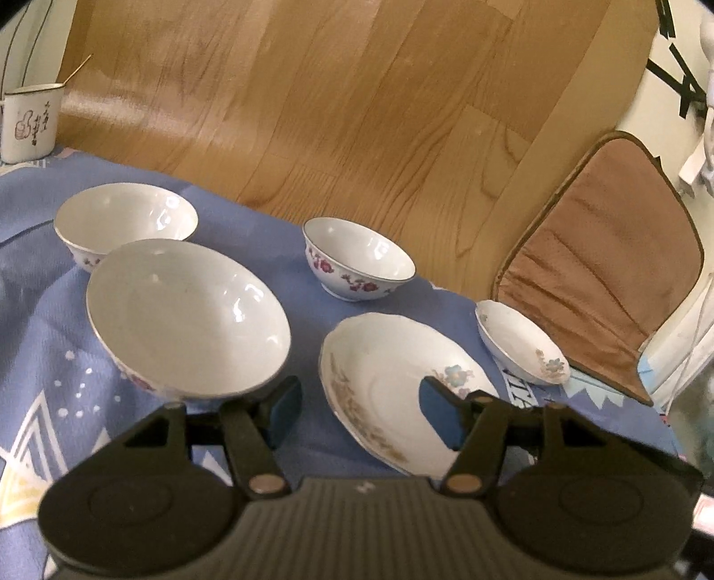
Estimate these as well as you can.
[request] how far away is point (x=399, y=461) from the camera in this shot
Answer in inches. Format: JSON
[reply] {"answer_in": 5.2}
[request] Compute the depth of point (x=322, y=223) in camera coordinates. Answer in inches. Format: JSON
[reply] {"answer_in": 10.3}
[request] 14 inches — is point (x=335, y=447) closer than that to the camera? Format: JSON
[reply] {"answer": true}
[request] Can you measure point (x=388, y=321) to point (x=521, y=103) in inches? Format: JSON
[reply] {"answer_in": 11.2}
[request] How far is point (x=307, y=86) away from point (x=335, y=447) in inches? Format: JSON
[reply] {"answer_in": 13.0}
[request] So how far away from us is point (x=388, y=321) in this picture in inches? Format: JSON
[reply] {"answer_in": 7.9}
